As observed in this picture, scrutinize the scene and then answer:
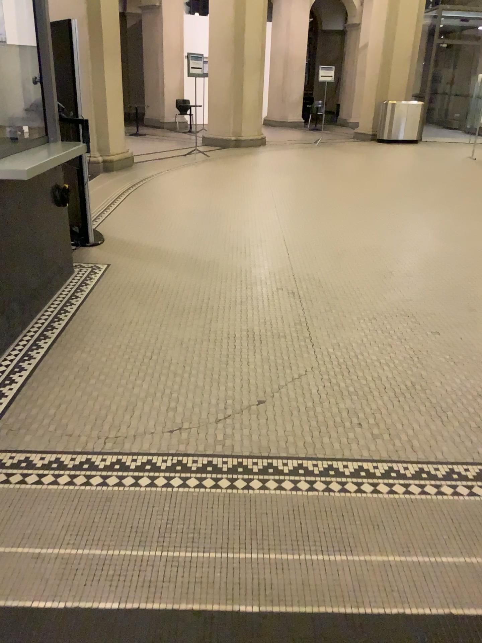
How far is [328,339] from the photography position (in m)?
3.29

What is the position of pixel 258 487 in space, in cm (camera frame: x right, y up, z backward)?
(7, -67, -207)

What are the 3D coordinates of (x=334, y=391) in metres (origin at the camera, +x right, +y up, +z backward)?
(0.48, -0.40, -2.73)

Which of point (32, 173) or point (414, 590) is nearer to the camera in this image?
point (414, 590)

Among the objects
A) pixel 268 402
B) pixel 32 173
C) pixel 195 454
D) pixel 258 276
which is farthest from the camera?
pixel 258 276

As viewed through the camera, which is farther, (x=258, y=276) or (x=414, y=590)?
(x=258, y=276)

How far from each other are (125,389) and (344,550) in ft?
4.39

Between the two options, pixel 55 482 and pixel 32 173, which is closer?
pixel 55 482

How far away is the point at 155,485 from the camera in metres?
2.07

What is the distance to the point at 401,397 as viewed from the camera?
271 centimetres

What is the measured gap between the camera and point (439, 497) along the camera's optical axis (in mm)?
2047

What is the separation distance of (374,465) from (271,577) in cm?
72

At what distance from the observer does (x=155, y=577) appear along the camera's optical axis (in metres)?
1.68

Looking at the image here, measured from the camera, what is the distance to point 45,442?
2.28 m

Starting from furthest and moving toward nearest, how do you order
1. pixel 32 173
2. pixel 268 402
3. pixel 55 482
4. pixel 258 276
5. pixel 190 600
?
pixel 258 276 → pixel 32 173 → pixel 268 402 → pixel 55 482 → pixel 190 600

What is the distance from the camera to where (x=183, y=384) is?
2.74 m

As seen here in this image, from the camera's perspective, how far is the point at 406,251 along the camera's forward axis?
4.97 meters

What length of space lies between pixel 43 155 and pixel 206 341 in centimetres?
153

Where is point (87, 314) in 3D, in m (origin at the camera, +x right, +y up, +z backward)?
(-1.00, 0.00, -3.51)

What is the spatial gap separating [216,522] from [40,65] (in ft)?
10.3

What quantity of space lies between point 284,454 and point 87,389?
1051 mm

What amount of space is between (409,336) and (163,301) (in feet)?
5.47

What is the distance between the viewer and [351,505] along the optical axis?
2.00 metres
